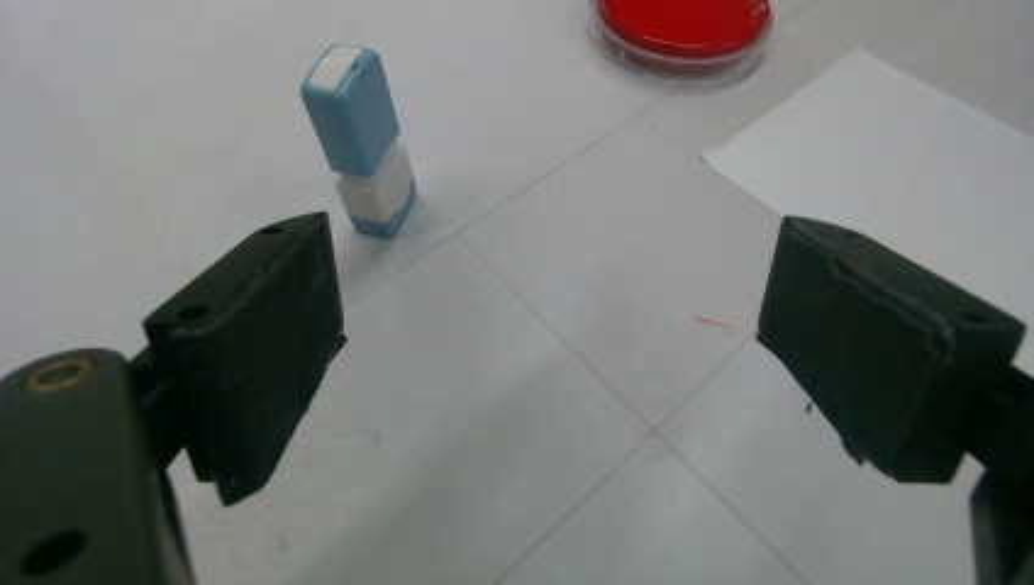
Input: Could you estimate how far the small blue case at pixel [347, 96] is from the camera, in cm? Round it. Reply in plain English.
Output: In this image, the depth of the small blue case at pixel [347, 96] is roughly 14 cm.
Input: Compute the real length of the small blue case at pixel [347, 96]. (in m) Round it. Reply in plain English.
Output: The longest measurement of the small blue case at pixel [347, 96] is around 0.04 m.
